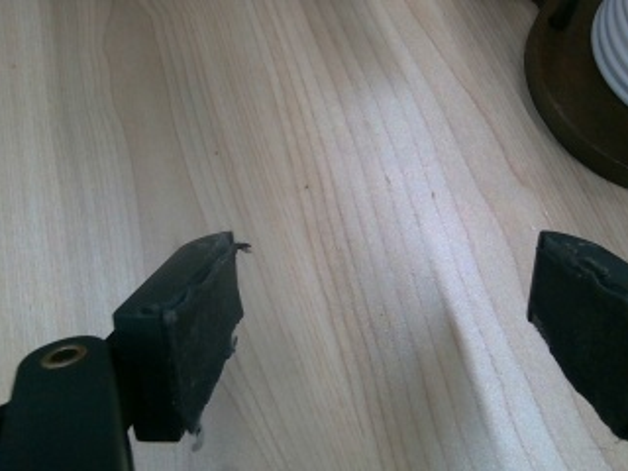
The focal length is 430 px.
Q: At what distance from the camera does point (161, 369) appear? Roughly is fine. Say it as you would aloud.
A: three inches
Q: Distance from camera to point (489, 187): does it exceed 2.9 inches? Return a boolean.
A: true
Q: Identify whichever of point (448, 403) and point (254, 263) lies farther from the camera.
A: point (254, 263)
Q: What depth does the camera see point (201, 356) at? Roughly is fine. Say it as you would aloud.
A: three inches
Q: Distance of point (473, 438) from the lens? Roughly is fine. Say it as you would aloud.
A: five inches
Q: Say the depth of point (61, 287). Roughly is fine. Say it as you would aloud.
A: six inches
